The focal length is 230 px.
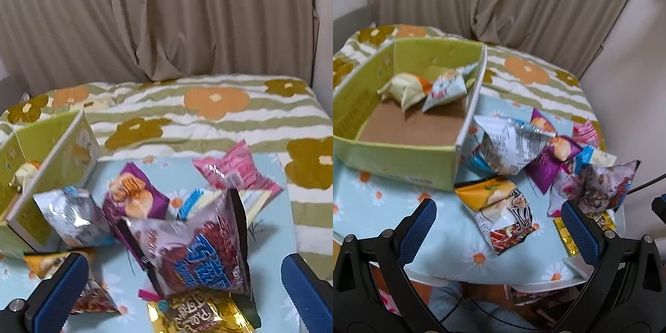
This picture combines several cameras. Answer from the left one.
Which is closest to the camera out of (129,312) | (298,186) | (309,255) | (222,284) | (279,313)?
(222,284)

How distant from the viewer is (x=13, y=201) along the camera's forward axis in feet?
1.635

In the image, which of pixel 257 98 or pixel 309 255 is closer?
pixel 309 255

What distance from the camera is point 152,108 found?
41.26 inches

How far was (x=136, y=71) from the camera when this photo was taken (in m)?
1.460

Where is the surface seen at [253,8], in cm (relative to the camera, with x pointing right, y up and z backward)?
(47.1, 93.0, -101.7)

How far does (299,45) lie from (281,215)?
4.115 ft

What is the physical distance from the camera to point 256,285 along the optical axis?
0.817 feet

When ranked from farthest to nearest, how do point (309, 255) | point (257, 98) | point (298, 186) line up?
point (257, 98) > point (298, 186) > point (309, 255)

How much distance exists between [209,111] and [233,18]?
717mm

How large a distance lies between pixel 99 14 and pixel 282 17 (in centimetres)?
112.6

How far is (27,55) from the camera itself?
1.402 m

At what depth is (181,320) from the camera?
0.676 ft

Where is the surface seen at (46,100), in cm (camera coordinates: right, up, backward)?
(-79.5, 45.1, -131.5)

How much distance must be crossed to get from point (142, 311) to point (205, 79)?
122.8 centimetres

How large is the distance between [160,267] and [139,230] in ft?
0.143

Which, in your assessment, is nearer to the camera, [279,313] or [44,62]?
[279,313]

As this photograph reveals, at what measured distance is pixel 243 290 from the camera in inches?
7.27

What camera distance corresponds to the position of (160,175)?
1.482ft

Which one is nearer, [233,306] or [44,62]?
[233,306]

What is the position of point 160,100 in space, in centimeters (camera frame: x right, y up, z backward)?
(-3.2, 32.3, -108.3)

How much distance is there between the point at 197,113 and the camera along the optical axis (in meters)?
0.944

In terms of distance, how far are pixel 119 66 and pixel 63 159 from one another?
1261mm
